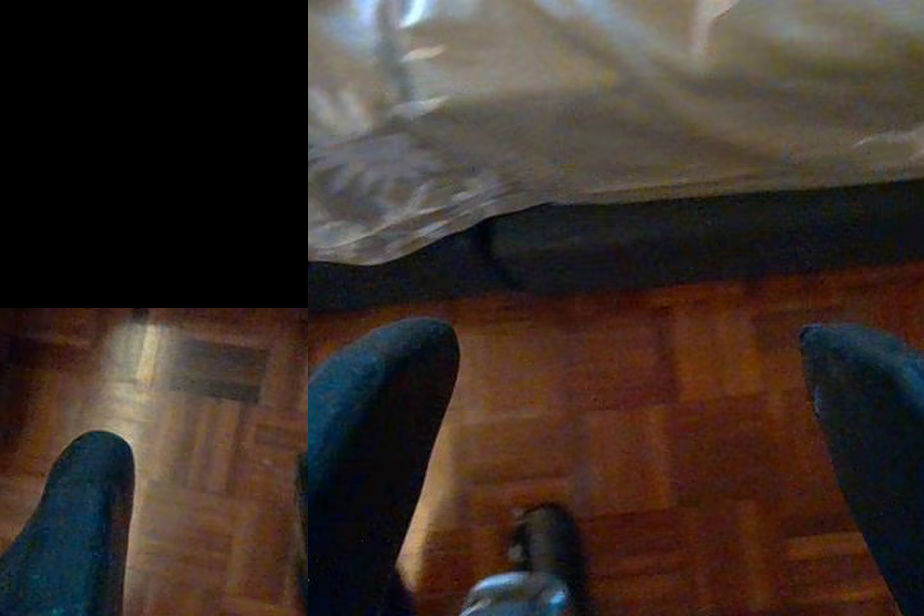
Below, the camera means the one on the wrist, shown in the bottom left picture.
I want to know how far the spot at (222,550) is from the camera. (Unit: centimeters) approximately 68.2 centimeters
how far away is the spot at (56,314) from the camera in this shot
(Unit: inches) approximately 28.9 inches
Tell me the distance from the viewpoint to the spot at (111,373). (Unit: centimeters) approximately 71.7 centimeters
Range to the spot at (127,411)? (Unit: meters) approximately 0.711 meters
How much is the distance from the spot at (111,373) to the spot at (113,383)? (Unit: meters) approximately 0.014 meters
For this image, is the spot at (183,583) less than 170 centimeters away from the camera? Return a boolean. true
